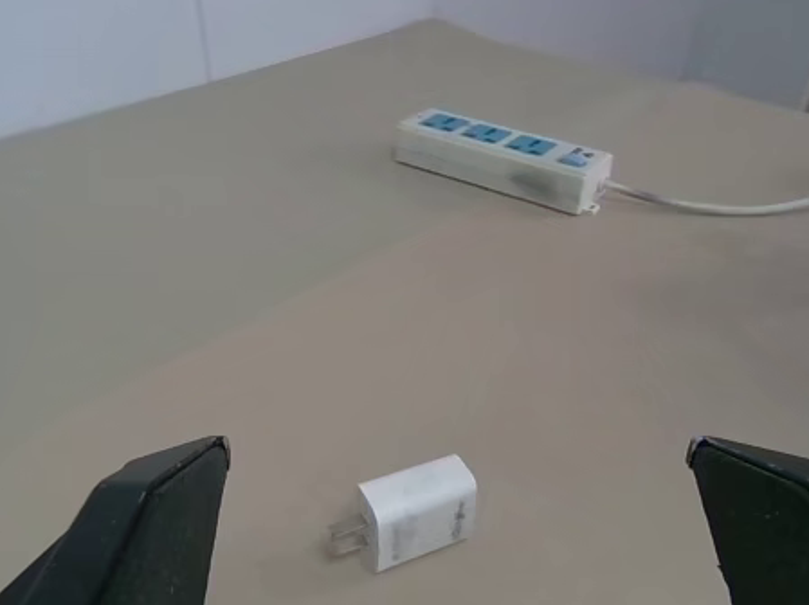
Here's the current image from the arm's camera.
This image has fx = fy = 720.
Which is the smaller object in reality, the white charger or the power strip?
white charger
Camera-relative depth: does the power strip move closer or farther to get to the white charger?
closer
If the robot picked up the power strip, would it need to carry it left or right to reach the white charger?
left
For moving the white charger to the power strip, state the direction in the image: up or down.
up
